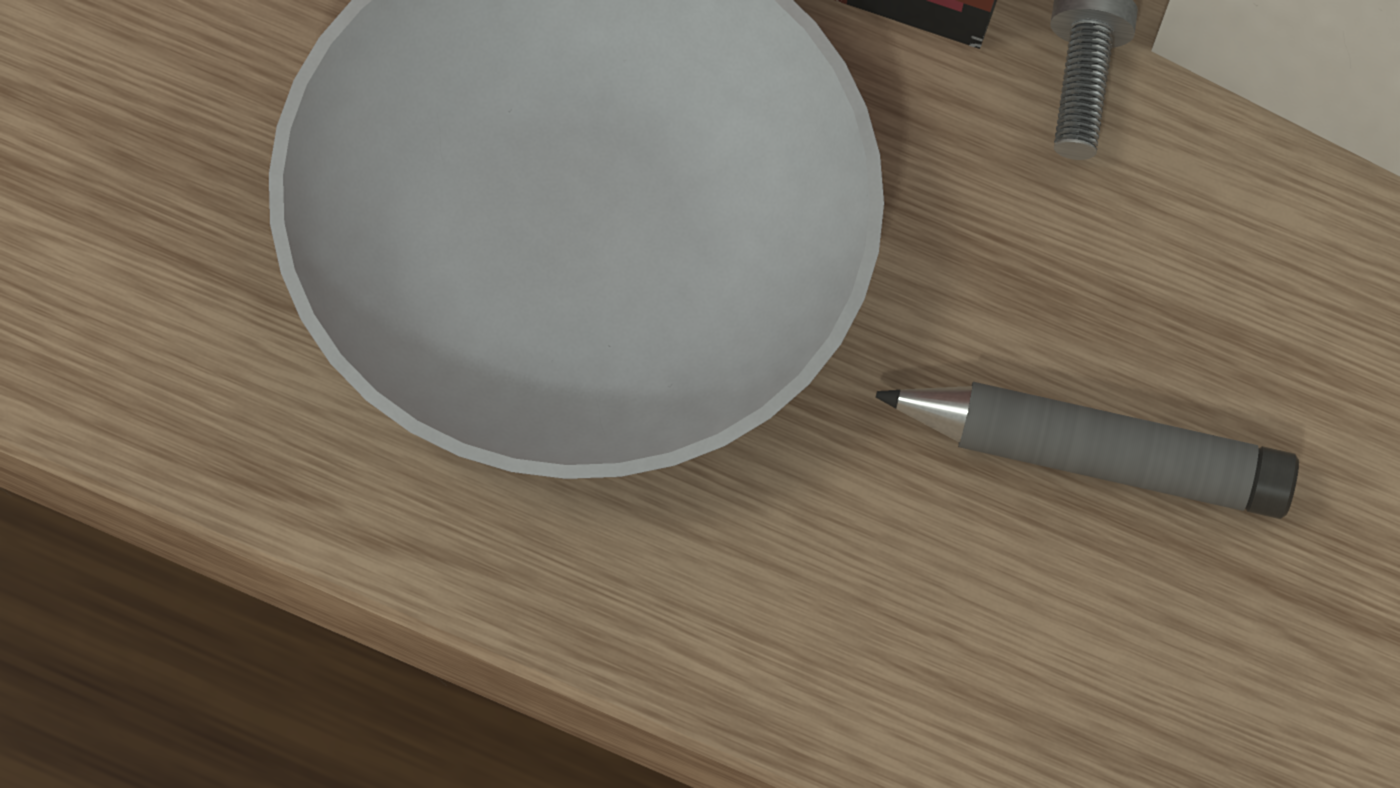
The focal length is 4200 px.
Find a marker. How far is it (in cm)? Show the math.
Location: (1106, 445)
Opposite edges: (876, 394), (1294, 487)
Apparent span = √((1294 - 876)² + (487 - 394)²) = 428 px
Physical span ≈ 9.2 cm
Depth = focal length × physical span / apparent span = 4200 × 9.2 / 428 = 90.3 cm
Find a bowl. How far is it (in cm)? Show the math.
Location: (576, 220)
Opposite edges: (274, 239), (879, 239)
Apparent span = 879 - 274 = 605 px
Physical span ≈ 12.8 cm
Depth = focal length × physical span / apparent span = 4200 × 12.8 / 605 = 88.9 cm
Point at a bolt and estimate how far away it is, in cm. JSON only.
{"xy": [1087, 67], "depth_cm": 93.4}
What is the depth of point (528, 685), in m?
0.896
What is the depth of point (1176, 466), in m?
0.901
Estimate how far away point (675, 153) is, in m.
0.931
